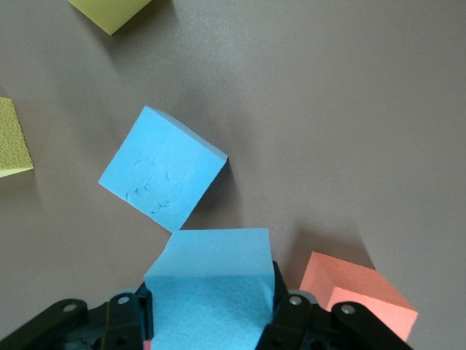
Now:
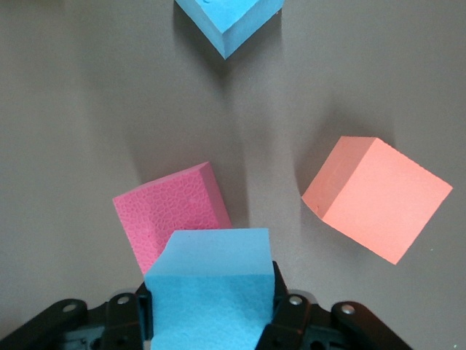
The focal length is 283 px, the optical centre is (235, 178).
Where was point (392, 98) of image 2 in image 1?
[350, 207]
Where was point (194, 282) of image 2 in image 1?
moved
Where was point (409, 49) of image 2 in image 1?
[354, 162]
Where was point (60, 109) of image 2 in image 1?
[58, 286]
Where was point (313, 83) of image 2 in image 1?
[274, 212]
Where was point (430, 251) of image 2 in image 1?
[427, 332]
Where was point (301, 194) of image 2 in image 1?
hidden
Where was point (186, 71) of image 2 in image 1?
[159, 230]
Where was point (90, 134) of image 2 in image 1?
[90, 300]
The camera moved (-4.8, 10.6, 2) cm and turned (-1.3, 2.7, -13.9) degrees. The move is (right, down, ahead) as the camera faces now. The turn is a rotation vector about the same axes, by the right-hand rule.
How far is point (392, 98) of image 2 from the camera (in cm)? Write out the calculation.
Same point in image 1: (350, 207)
Lens distortion: small
Without the rotation = (350, 207) rotated by (1.3, -2.7, 13.9) degrees = (325, 225)
Disparity in y = 225 - 98 = 127 px
Pixels from centre = 225 - 178 = 47 px
Depth = (focal length × move down - pixels from centre × move ahead) / disparity = (283 × 10.6 - 47 × 2) / 127 = (2999.8 - 94) / 127 = 2905.8 / 127 = 22.9 cm
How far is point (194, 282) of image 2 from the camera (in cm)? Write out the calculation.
Same point in image 1: it moved, so can't triangulate
Depth by eye ≈ 12.0 cm
